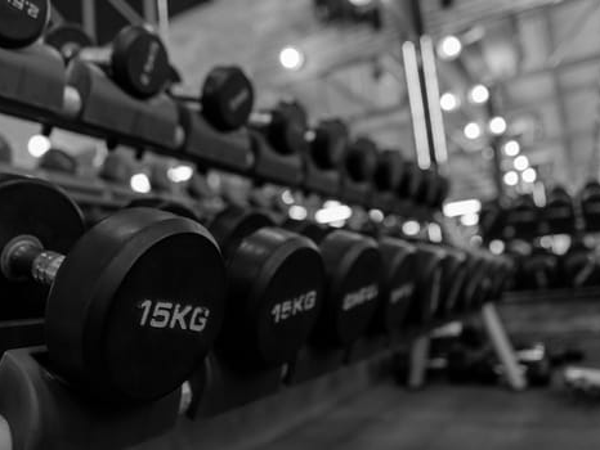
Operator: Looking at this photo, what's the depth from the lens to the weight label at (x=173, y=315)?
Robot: About 68.0 cm
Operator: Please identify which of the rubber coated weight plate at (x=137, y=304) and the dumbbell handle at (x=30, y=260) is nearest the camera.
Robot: The rubber coated weight plate
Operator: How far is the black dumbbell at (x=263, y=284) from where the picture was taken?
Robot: About 81.5 cm
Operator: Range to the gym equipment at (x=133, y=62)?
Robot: About 115.4 cm
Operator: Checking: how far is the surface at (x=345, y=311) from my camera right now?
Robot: About 100.0 cm
